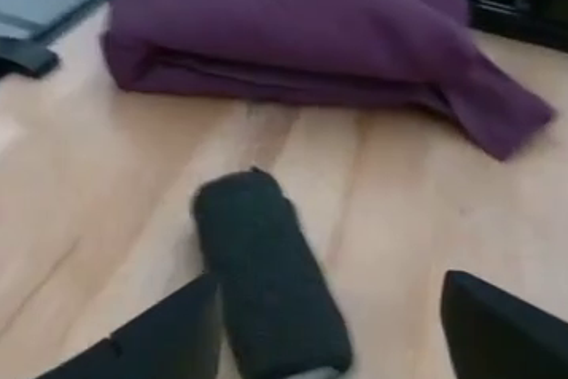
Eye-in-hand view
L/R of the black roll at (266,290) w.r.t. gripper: left
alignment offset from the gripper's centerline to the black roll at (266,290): left: 16 mm; down: 42 mm
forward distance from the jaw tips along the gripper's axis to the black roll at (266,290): 75 mm
